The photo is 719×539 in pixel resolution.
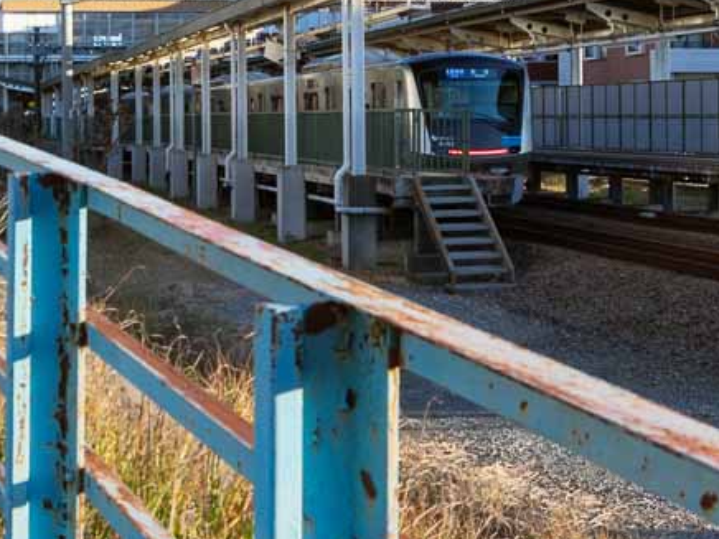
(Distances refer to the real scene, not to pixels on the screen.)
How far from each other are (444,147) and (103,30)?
53437mm

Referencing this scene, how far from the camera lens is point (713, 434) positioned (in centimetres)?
154

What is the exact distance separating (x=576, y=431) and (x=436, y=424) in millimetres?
10263

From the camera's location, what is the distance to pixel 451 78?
2662 cm

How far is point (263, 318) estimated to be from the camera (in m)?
2.06

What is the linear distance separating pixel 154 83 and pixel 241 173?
10059 millimetres

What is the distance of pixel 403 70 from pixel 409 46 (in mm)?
10137

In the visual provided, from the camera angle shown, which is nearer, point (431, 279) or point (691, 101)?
point (431, 279)

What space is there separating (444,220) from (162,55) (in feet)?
52.7

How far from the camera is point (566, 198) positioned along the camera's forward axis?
3213 cm

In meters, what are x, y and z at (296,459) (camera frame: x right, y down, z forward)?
(-0.08, 0.25, 2.06)

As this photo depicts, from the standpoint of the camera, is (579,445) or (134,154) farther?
(134,154)

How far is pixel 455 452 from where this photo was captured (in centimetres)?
1019

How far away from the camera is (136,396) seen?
19.2 feet

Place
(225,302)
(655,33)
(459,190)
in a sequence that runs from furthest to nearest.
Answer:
(655,33) → (459,190) → (225,302)

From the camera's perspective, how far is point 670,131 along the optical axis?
96.5 feet

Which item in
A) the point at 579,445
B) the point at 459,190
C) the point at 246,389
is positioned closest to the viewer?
the point at 579,445

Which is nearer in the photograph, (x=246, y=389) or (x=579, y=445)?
(x=579, y=445)

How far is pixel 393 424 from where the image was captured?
6.60 feet

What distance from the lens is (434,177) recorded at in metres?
22.9

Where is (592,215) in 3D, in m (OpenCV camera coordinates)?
(4.15, -0.98, 27.76)

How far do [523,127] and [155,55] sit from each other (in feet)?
41.2

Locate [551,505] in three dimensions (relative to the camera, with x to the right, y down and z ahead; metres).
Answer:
(1.16, 1.42, 9.51)
